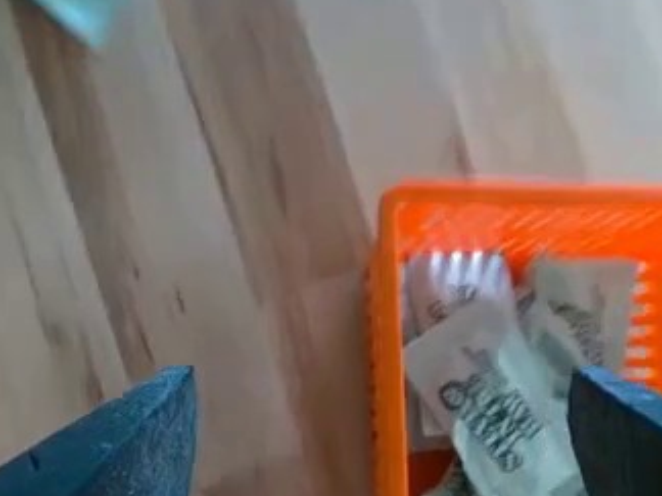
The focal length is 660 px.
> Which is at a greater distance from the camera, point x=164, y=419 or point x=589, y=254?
point x=589, y=254
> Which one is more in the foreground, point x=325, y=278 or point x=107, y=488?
point x=107, y=488
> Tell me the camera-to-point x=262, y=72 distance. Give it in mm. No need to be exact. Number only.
223
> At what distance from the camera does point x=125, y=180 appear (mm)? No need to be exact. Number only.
208
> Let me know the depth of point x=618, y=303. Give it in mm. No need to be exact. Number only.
219
